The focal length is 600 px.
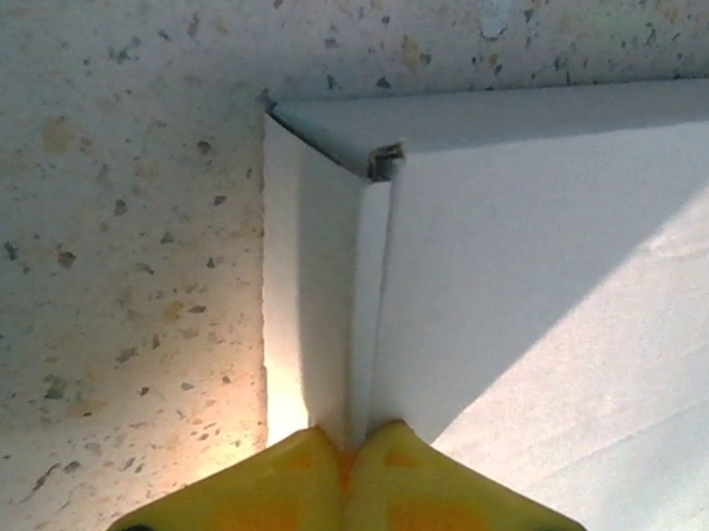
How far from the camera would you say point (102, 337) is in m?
0.09

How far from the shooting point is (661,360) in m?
0.14

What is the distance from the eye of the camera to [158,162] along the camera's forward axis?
0.08 metres

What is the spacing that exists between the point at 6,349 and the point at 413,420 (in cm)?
6.0

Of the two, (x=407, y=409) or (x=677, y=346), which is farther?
(x=677, y=346)

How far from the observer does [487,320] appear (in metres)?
0.09

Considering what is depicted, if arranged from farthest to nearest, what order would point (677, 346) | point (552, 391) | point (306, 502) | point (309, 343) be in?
1. point (677, 346)
2. point (552, 391)
3. point (309, 343)
4. point (306, 502)

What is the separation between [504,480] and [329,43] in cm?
9.2

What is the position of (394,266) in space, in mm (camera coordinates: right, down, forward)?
(5, 0, 78)

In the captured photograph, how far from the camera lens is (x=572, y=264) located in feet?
0.32

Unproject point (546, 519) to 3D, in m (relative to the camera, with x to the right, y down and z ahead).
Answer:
(0.021, 0.027, 0.066)

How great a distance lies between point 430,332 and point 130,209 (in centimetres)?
4.5

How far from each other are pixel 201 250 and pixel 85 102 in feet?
0.09

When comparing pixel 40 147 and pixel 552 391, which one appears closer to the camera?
pixel 40 147

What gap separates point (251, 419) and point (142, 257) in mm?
42

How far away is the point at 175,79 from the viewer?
75 millimetres

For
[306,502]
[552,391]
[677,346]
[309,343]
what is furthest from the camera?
[677,346]

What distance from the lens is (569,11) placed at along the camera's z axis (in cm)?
10.9

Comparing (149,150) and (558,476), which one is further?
(558,476)

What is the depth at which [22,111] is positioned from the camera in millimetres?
67

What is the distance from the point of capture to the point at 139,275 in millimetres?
85

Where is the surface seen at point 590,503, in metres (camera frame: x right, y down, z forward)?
(0.061, 0.062, 0.159)

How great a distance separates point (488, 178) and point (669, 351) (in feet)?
0.27
